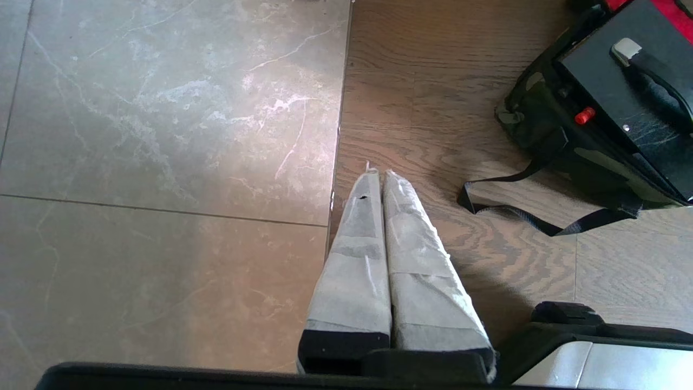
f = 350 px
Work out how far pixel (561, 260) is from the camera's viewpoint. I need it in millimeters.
596 mm
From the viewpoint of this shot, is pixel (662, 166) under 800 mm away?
yes
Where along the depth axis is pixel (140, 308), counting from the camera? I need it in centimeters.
56.5 cm
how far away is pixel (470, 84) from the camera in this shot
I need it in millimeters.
623 mm
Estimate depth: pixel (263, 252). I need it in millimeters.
578 mm
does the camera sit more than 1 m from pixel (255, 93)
no
